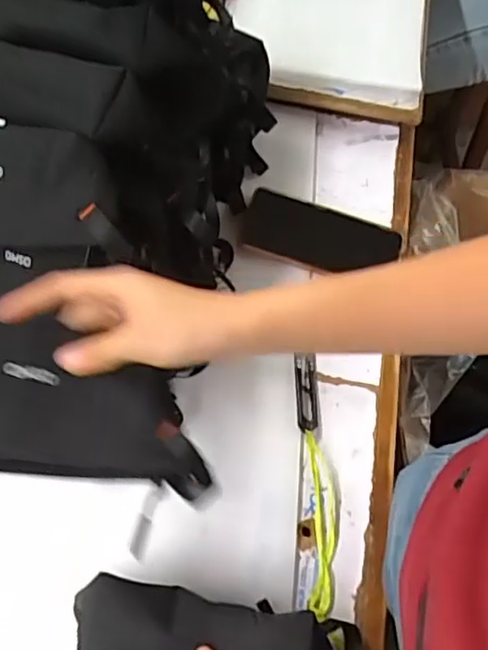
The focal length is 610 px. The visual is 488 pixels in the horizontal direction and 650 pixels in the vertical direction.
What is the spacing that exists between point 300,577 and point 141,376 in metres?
0.240

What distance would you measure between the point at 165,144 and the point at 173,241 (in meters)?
0.079

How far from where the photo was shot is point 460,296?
36.6 centimetres

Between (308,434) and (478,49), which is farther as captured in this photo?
(478,49)

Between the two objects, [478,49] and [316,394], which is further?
[478,49]

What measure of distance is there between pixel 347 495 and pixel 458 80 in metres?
0.783

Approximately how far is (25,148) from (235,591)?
0.377 meters

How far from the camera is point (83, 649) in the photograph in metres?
0.408

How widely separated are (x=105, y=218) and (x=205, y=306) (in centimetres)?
11.3

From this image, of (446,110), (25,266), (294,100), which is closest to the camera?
(25,266)

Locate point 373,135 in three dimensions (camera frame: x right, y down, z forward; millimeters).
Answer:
(153, -224, 719)

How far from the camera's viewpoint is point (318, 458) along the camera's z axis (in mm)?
548

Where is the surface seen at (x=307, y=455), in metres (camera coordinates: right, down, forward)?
(0.056, 0.116, 0.548)

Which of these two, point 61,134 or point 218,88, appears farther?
point 218,88

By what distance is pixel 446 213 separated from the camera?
91.6 centimetres

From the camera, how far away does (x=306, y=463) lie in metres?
0.546

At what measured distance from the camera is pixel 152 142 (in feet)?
1.577

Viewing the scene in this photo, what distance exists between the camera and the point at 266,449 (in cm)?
54.2

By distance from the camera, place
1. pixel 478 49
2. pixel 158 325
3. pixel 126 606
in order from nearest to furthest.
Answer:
pixel 158 325 → pixel 126 606 → pixel 478 49

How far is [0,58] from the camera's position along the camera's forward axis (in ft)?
1.536

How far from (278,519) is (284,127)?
1.359ft

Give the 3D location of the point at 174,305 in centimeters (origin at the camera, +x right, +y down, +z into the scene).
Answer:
(-4.3, -1.2, 37.1)

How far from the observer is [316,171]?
67.7 cm
